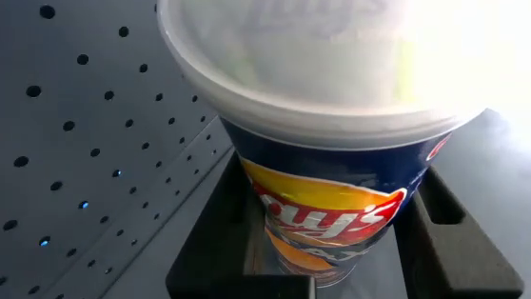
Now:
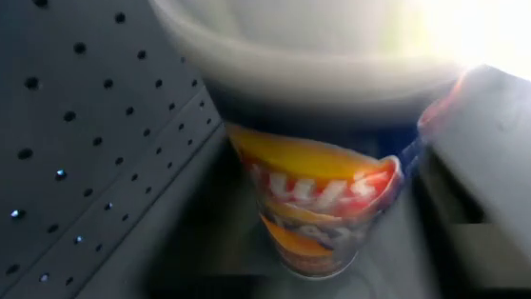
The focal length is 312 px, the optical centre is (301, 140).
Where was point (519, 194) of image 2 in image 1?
[501, 225]
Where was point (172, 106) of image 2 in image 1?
[182, 140]
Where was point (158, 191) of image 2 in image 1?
[165, 218]
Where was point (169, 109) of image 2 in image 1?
[180, 142]
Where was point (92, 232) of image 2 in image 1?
[104, 257]
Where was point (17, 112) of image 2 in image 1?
[52, 151]
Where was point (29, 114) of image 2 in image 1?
[61, 152]
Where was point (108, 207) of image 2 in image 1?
[120, 232]
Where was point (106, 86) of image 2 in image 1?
[127, 125]
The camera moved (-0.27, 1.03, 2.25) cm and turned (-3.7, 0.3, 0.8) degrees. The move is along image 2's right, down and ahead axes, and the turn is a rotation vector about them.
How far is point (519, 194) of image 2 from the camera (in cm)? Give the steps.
Same point in image 1: (501, 225)
Lens distortion: small
Without the rotation = (501, 225) rotated by (3.7, -0.3, -0.8) degrees = (497, 201)
Shift in x = 497 - 519 = -22 px
Pixels from centre = 497 - 301 = 196 px
Depth = (focal length * move right - pixels from centre * move ahead) / shift = (312 * (-0.27) - 196 * 2.25) / (-22) = (-84.24 - 441) / (-22) = -525.24 / (-22) = 23.9 cm
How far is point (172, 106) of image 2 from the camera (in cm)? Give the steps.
Same point in image 1: (182, 140)
Lens distortion: small
Without the rotation = (182, 140) rotated by (3.7, -0.3, -0.8) degrees = (180, 121)
Shift in y = 121 - 106 = 15 px
Pixels from centre = 121 - 140 = -19 px
Depth = (focal length * move down - pixels from centre * move ahead) / shift = (312 * 1.03 - (-19) * 2.25) / 15 = (321.36 - (-42.75)) / 15 = 364.11 / 15 = 24.3 cm
